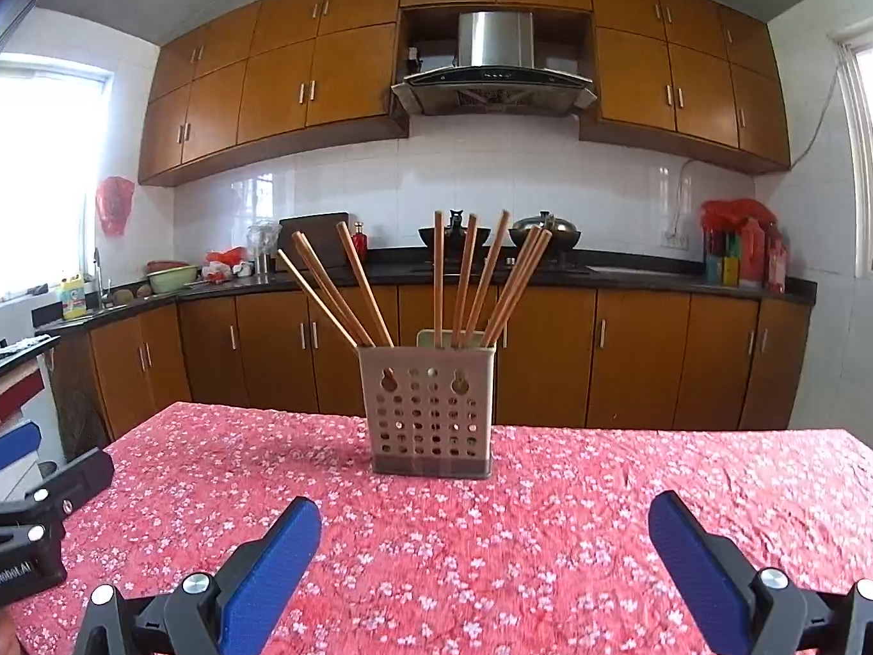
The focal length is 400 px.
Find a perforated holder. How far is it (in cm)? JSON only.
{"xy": [427, 399], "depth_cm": 37.7}
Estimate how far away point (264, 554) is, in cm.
7.7
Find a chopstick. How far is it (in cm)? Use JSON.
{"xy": [356, 345], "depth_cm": 36.0}
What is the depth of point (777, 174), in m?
1.49
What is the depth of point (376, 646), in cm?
20.6
